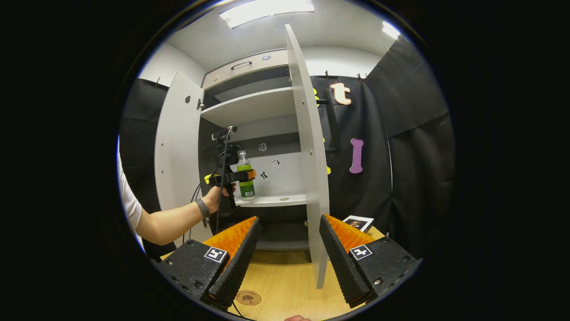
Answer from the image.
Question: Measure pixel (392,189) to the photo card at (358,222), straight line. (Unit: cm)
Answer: 68.4cm

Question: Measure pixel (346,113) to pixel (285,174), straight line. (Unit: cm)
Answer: 70.0cm

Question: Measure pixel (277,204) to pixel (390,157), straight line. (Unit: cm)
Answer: 101.9cm

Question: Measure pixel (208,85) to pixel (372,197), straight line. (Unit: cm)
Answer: 140.8cm

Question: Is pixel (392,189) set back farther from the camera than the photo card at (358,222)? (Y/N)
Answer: Y

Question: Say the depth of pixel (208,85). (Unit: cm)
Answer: 44.6cm

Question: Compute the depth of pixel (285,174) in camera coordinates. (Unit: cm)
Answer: 73.0cm

